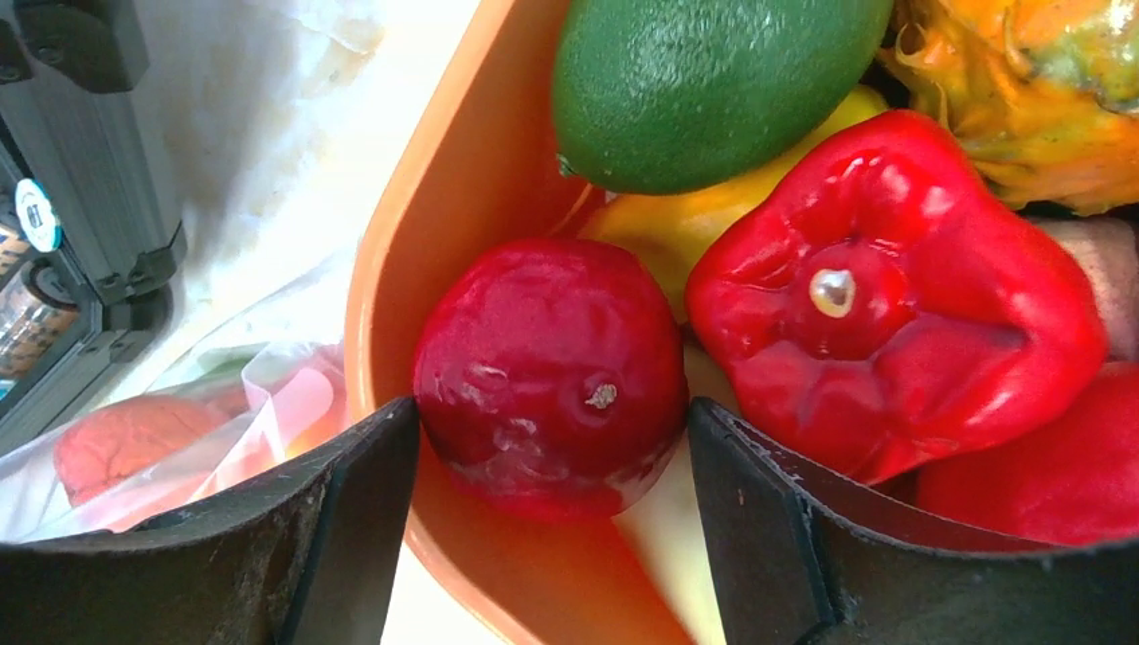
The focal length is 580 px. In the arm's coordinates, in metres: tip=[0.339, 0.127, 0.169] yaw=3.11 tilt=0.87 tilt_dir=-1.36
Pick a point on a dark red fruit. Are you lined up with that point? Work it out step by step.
Dark red fruit: pixel (551, 368)
Where the gripper would land if it went straight down: (554, 406)
Gap right in the picture: about 0.005 m
Gap up in the picture: about 0.011 m
Picture right, in the arm's axes = (cos(yaw), sin(yaw)) = (cos(3.11), sin(3.11)) = (-1.000, 0.032)
Picture up, in the arm's axes = (-sin(yaw), cos(yaw)) = (-0.032, -1.000)
Move = gap right * picture right + gap up * picture up = 0.005 * (-1.000, 0.032) + 0.011 * (-0.032, -1.000) = (-0.005, -0.011) m
New position = tip + move = (0.339, 0.127) + (-0.005, -0.011) = (0.334, 0.116) m
Distance to move = sqrt((-0.005)^2 + (-0.011)^2) = 0.012 m
Lined up (within 0.02 m)? 0.012 < 0.02, so yes
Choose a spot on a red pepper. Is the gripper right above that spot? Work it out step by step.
Red pepper: pixel (887, 296)
Where the gripper would land if it went straight down: (554, 406)
Gap right in the picture: about 0.072 m
Gap up in the picture: about 0.027 m
Picture right, in the arm's axes = (cos(yaw), sin(yaw)) = (cos(3.11), sin(3.11)) = (-1.000, 0.032)
Picture up, in the arm's axes = (-sin(yaw), cos(yaw)) = (-0.032, -1.000)
Move = gap right * picture right + gap up * picture up = 0.072 * (-1.000, 0.032) + 0.027 * (-0.032, -1.000) = (-0.073, -0.025) m
New position = tip + move = (0.339, 0.127) + (-0.073, -0.025) = (0.266, 0.102) m
Distance to move = sqrt((-0.073)^2 + (-0.025)^2) = 0.077 m
Lined up (within 0.02 m)? 0.077 >= 0.02, so no
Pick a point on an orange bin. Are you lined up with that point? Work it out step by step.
Orange bin: pixel (457, 202)
Where the gripper would land if it went straight down: (554, 406)
Gap right in the picture: about -0.029 m
Gap up in the picture: about 0.053 m
Picture right, in the arm's axes = (cos(yaw), sin(yaw)) = (cos(3.11), sin(3.11)) = (-1.000, 0.032)
Picture up, in the arm's axes = (-sin(yaw), cos(yaw)) = (-0.032, -1.000)
Move = gap right * picture right + gap up * picture up = -0.029 * (-1.000, 0.032) + 0.053 * (-0.032, -1.000) = (0.027, -0.054) m
New position = tip + move = (0.339, 0.127) + (0.027, -0.054) = (0.366, 0.073) m
Distance to move = sqrt(0.027^2 + (-0.054)^2) = 0.060 m
Lined up (within 0.02 m)? 0.060 >= 0.02, so no
